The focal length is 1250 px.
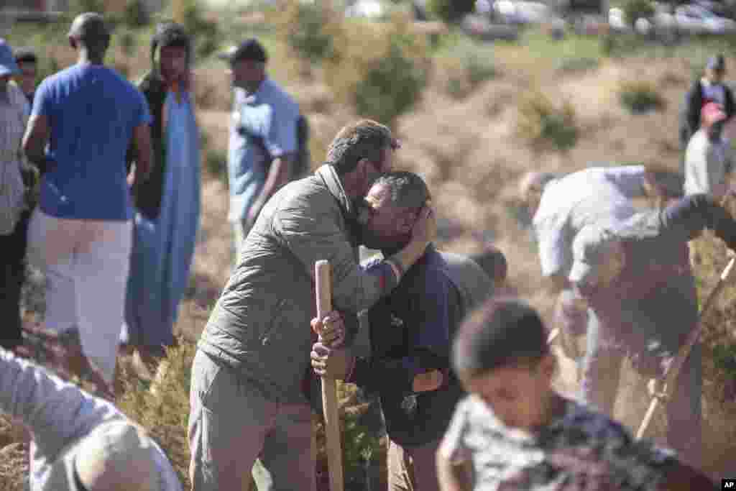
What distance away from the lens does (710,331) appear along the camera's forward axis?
6648 mm

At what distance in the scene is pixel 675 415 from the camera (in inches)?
224

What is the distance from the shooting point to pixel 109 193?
628 cm

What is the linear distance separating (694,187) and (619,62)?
65.9 ft

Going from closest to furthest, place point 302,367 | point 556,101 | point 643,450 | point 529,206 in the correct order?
point 643,450, point 302,367, point 529,206, point 556,101

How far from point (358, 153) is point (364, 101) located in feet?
60.0

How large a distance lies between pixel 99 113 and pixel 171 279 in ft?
5.42

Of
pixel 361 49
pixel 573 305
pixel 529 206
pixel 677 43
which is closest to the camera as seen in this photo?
pixel 573 305

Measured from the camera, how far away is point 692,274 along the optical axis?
5.78 m

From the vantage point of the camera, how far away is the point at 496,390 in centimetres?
277

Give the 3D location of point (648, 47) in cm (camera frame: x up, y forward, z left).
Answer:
(493, 3114, -700)

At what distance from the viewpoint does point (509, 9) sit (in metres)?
37.0

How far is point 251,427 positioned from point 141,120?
284 cm

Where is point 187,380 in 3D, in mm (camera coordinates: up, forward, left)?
(-575, 5312, 766)

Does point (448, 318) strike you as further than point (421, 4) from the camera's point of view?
No

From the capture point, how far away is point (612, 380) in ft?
19.5

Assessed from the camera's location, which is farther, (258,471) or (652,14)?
(652,14)

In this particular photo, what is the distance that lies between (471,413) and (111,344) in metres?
3.71

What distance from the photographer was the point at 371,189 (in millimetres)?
3852

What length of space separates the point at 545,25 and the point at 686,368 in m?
31.4

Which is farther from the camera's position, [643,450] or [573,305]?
[573,305]

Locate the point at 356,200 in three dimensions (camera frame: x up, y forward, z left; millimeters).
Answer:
(143, 3951, 35)

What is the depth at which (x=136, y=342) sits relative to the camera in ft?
24.0
